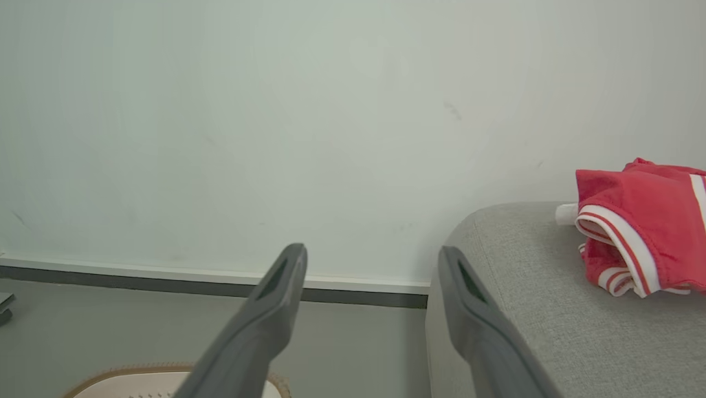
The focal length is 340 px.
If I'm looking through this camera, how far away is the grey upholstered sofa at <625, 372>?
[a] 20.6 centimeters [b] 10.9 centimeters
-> [a] 20.6 centimeters
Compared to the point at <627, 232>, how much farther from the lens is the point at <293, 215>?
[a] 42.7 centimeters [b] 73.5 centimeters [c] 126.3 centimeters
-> [a] 42.7 centimeters
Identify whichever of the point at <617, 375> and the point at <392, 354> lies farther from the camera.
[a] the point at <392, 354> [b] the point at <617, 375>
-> [a] the point at <392, 354>
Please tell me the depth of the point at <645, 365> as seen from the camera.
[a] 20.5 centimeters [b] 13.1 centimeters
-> [a] 20.5 centimeters
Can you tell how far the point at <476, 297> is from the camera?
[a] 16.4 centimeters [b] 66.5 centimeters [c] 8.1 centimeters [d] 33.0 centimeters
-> [c] 8.1 centimeters
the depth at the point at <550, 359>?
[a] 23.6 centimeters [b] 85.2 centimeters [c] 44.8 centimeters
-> [a] 23.6 centimeters
